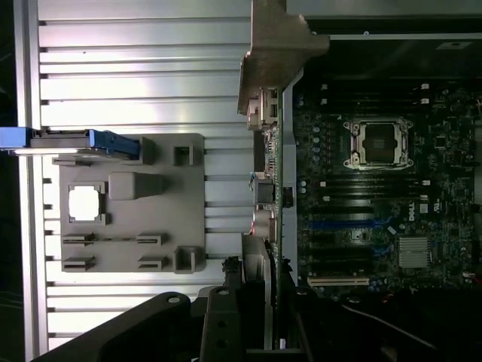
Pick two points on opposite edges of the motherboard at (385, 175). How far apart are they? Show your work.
Physical size ≈ 30.5 cm
Edges: (385, 291), (386, 82)
Apparent size = √((386 − 385)² + (291 − 82)²) = 209 px
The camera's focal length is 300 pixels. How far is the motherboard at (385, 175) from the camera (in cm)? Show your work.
Distance = focal length × physical size ÷ apparent size = 300 × 30.5 ÷ 209 = 43.8 cm
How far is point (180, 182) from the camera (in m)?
0.444
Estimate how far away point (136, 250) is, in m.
0.445
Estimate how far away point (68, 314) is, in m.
0.459
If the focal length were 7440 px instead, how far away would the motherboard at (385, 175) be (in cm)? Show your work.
Distance = focal length × physical size ÷ apparent size = 7440 × 30.5 ÷ 209 = 1085.7 cm
